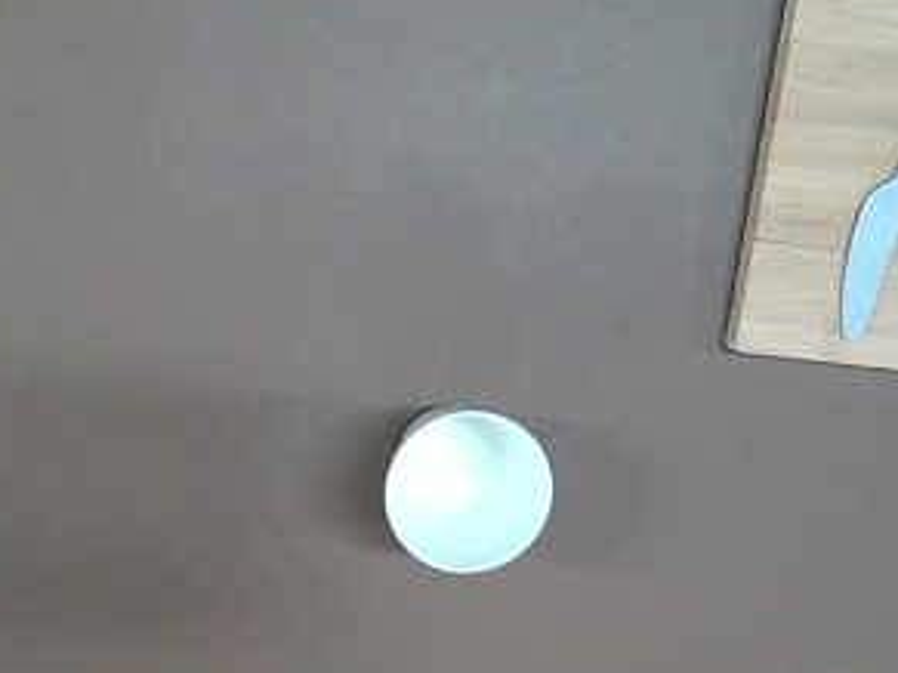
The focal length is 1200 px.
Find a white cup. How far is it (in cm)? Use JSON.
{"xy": [470, 489], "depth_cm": 60.8}
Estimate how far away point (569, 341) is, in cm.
61.3
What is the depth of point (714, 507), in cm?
63.2
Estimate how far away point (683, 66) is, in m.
0.579
